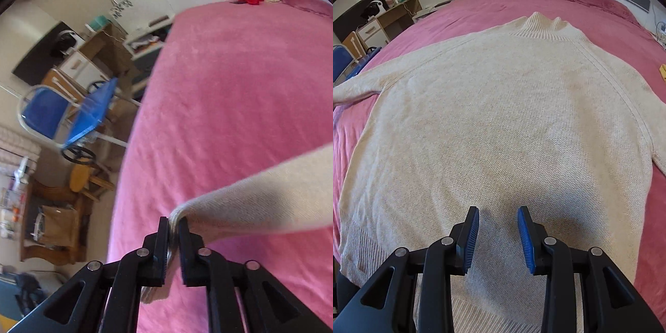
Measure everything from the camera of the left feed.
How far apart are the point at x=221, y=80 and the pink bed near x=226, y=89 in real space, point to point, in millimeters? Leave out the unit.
36
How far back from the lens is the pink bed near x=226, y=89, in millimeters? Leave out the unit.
271
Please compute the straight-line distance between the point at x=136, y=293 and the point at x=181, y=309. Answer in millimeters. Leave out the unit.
190
